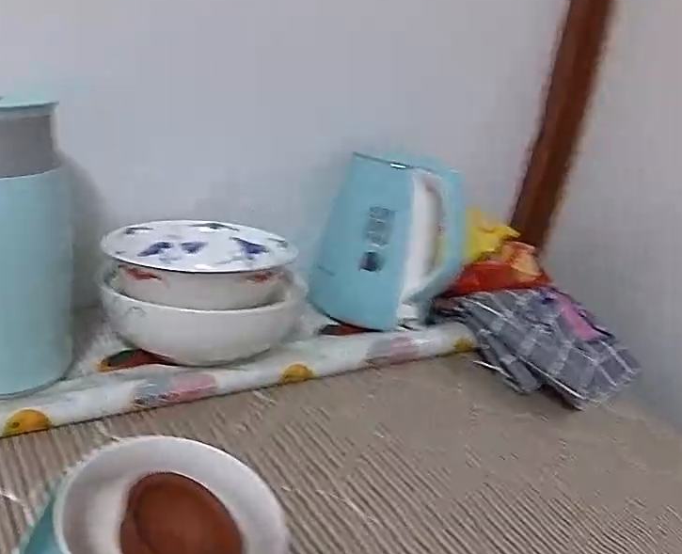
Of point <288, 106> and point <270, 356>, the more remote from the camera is point <288, 106>.
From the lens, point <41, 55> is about 45.6 cm away.
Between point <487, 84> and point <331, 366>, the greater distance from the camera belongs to point <487, 84>.
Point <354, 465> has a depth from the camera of 45.7 cm.
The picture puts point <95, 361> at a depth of 49.6 cm.
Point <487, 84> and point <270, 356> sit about 57.5 cm from each other.
